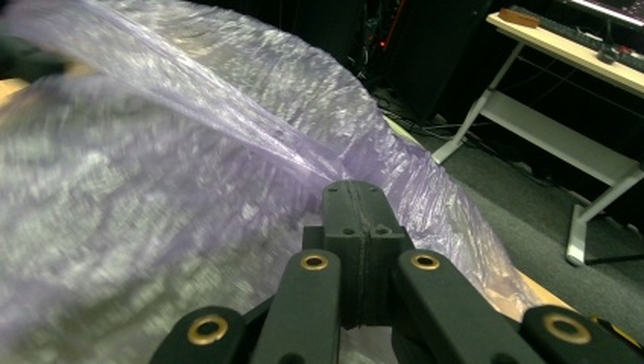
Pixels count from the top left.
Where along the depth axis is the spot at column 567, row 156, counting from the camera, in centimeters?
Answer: Somewhere near 166.3 cm.
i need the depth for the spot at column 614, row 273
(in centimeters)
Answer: Somewhere near 149.2 cm.
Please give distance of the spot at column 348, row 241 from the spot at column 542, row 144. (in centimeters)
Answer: approx 200.1 cm
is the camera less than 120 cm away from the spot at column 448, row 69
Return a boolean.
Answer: False
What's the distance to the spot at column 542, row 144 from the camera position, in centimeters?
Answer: 170.4 cm.
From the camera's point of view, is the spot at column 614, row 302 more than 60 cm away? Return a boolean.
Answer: True
